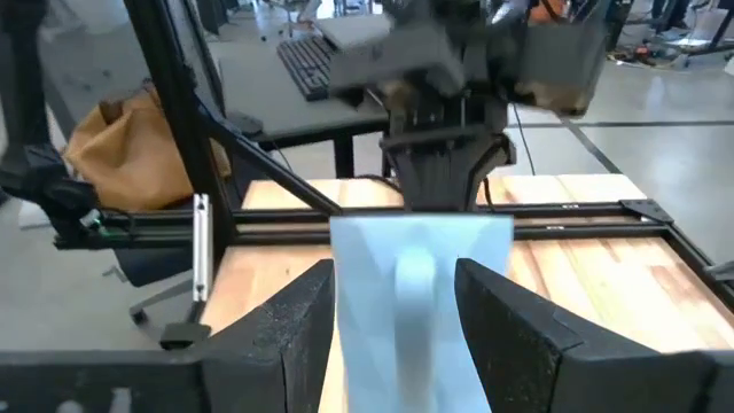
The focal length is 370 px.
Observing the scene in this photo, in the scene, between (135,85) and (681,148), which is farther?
(681,148)

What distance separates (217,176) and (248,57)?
2.560 ft

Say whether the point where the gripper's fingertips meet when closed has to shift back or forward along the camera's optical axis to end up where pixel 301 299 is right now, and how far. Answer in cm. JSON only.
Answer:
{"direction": "back", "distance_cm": 3.2}

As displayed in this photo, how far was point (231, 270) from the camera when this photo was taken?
0.570 meters

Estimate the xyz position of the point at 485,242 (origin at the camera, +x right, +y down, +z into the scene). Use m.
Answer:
(0.047, 0.013, 0.142)

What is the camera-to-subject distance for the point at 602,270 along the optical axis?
0.564 m

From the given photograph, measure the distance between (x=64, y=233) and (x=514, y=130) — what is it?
2727 millimetres

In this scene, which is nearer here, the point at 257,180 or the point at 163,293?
the point at 257,180

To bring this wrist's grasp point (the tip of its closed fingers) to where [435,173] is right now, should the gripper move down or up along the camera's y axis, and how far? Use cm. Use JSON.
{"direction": "up", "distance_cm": 3.9}

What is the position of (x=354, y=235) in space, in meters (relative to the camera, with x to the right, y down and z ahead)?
(-0.004, 0.011, 0.146)

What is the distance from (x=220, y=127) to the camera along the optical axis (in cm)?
47.8

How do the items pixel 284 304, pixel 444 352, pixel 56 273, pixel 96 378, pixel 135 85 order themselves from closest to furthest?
pixel 96 378
pixel 284 304
pixel 444 352
pixel 135 85
pixel 56 273

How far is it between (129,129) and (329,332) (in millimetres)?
1176

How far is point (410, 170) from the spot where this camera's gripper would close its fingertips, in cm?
12.4

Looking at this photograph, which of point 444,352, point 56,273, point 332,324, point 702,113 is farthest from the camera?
point 702,113

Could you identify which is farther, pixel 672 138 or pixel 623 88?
pixel 623 88

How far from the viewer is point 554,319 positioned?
0.068 metres

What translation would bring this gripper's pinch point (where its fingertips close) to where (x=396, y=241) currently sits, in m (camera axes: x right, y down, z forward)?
(0.002, -0.006, 0.031)

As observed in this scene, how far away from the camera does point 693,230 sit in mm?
1871

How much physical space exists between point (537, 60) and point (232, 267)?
0.507 metres

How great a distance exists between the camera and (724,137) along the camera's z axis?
8.527 feet

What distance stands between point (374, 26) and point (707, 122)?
9.997 feet

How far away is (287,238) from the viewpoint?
60.5cm

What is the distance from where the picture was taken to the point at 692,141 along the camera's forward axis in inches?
100.35

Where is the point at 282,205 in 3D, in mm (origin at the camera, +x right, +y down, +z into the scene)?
(-148, -6, 674)

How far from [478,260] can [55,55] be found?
1253 millimetres

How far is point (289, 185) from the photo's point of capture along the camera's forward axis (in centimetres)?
53.4
